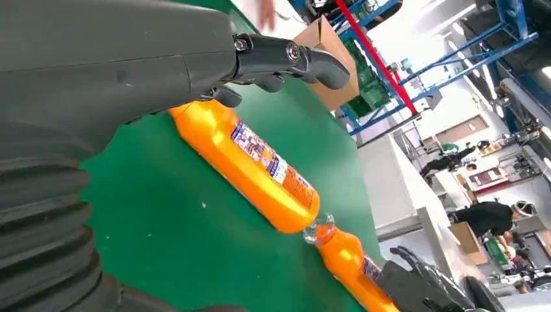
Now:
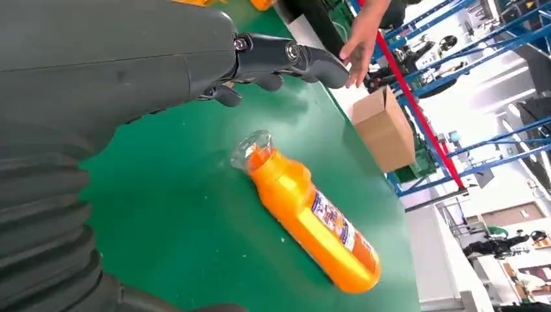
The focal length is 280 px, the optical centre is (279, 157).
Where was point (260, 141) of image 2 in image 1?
hidden
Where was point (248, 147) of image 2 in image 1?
hidden
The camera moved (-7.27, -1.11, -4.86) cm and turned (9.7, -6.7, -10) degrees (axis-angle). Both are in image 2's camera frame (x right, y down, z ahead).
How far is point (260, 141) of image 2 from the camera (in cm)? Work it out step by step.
Same point in image 1: hidden, so can't triangulate
Estimated depth ≈ 38.0 cm
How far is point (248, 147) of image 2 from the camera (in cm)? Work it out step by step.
Same point in image 1: hidden, so can't triangulate
Estimated depth ≈ 37.3 cm
